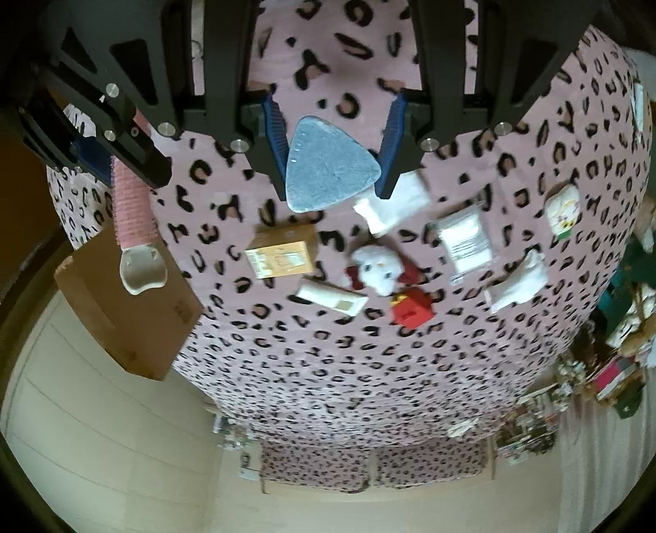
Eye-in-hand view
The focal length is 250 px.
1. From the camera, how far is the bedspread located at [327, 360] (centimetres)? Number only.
52.4
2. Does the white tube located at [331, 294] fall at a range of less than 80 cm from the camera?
yes
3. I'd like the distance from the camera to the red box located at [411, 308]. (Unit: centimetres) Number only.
36.5
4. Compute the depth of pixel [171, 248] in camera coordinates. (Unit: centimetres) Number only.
35.4
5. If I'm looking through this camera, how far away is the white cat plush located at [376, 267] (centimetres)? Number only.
30.2
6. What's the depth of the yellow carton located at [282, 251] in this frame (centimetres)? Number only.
29.7
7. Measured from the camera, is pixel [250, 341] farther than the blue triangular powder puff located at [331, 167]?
yes
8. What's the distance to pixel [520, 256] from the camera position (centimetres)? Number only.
33.1
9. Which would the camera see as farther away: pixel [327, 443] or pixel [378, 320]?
pixel [327, 443]
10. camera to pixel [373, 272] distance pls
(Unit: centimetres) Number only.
30.3
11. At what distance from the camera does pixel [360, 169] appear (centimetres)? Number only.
10.0
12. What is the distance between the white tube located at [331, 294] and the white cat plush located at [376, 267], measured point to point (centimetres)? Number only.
9.7
